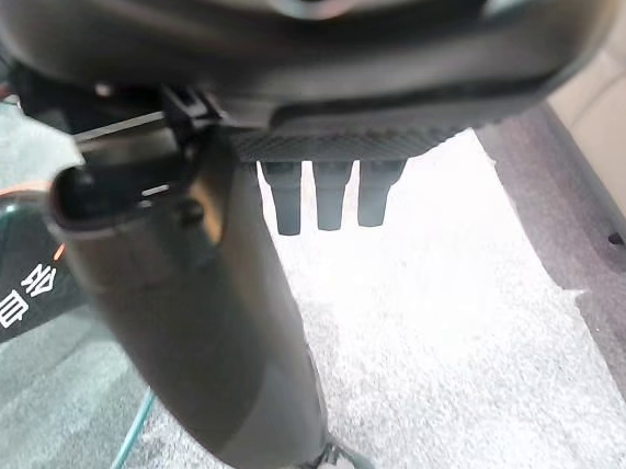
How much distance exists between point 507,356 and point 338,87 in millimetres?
598

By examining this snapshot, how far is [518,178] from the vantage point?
2.318 ft

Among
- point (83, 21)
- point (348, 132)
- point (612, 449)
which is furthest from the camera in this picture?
point (612, 449)

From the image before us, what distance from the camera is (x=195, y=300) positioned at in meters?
0.06

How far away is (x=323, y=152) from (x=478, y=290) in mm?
588

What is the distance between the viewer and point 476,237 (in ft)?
2.08

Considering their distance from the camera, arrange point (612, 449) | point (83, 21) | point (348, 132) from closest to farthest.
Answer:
point (83, 21) → point (348, 132) → point (612, 449)

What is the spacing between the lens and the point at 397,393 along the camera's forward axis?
50.0 centimetres

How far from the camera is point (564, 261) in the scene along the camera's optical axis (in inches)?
23.82

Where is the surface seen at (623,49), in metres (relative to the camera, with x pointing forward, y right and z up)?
(0.530, 0.479, 0.285)

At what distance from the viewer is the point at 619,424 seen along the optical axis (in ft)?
1.55

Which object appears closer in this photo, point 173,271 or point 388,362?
point 173,271

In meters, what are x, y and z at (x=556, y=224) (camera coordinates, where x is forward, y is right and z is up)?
(0.648, 0.464, 0.019)

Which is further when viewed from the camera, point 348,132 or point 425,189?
point 425,189

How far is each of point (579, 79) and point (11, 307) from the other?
0.88 metres

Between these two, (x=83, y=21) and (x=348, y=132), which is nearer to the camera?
(x=83, y=21)

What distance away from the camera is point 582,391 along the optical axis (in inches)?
19.48

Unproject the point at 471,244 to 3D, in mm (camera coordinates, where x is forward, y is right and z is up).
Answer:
(626, 296, -20)

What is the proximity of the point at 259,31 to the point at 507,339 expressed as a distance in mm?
617

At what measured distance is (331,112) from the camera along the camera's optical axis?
56 millimetres

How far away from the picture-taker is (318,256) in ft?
2.03

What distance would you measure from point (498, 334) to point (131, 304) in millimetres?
604

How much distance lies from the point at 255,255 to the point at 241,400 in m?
0.04
